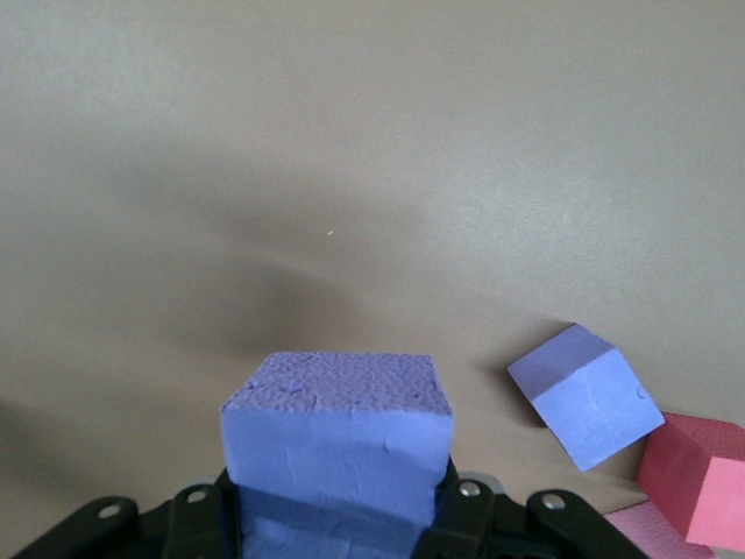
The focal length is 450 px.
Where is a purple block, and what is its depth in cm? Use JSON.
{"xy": [577, 381], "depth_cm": 26.8}
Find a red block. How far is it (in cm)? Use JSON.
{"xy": [692, 472], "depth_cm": 28.5}
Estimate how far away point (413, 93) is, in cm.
29.5
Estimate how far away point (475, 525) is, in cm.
9.7
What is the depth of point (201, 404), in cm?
33.8
